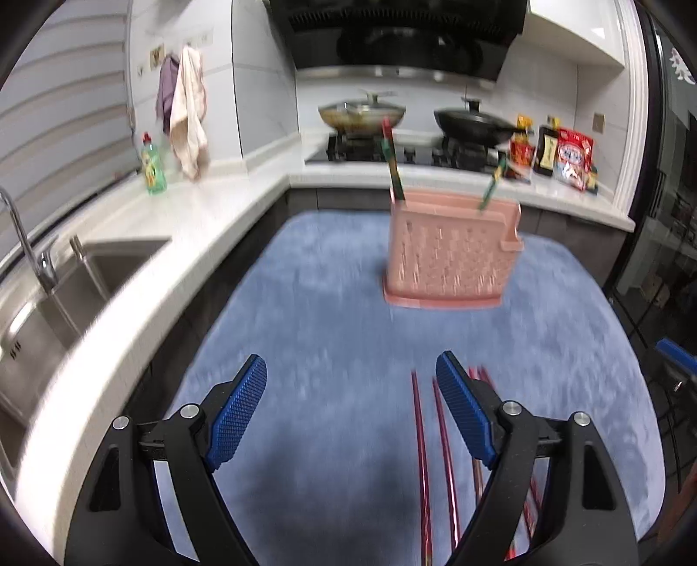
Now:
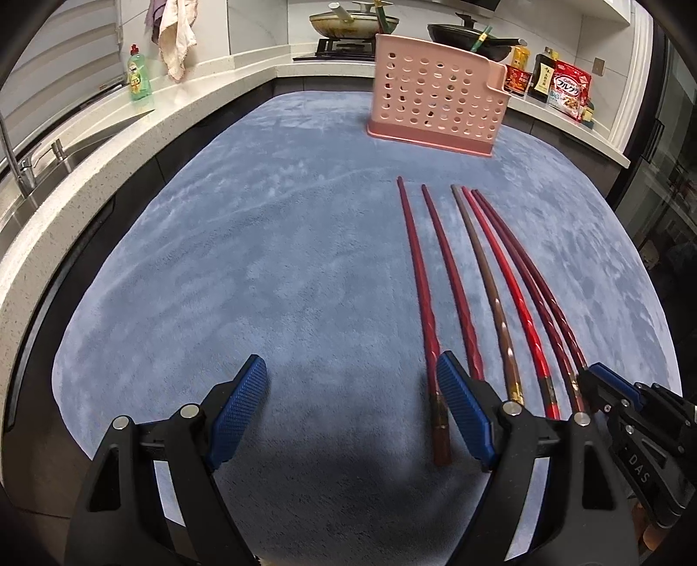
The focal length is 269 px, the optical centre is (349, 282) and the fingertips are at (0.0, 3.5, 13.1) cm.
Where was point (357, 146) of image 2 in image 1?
[374, 322]
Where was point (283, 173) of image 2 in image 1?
[310, 367]
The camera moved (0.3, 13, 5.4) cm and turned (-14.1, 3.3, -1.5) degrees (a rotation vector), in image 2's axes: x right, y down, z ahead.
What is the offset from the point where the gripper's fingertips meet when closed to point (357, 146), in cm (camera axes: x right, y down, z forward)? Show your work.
In image 1: (374, 322)
Lens distortion: too large to triangulate
Estimated depth ~ 29.3 cm
Right of the camera ~ 1.0 cm
Down from the camera ~ -16.4 cm
From the fingertips = (right, down, depth) - fingertips = (1.0, -16.4, 29.3) - (0.0, 3.5, 13.1) = (1.0, -19.9, 16.2) cm
Would the fingertips close on that exact spot? no
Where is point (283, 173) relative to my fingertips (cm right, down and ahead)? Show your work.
In image 1: (310, 367)
Lens distortion: too large to triangulate
Estimated depth ~ 24.7 cm
Right of the camera ~ -6.6 cm
Down from the camera ~ -10.9 cm
From the fingertips = (right, down, depth) - fingertips = (-6.6, -10.9, 24.7) - (0.0, 3.5, 13.1) = (-6.6, -14.4, 11.6) cm
Would the fingertips close on that exact spot? no
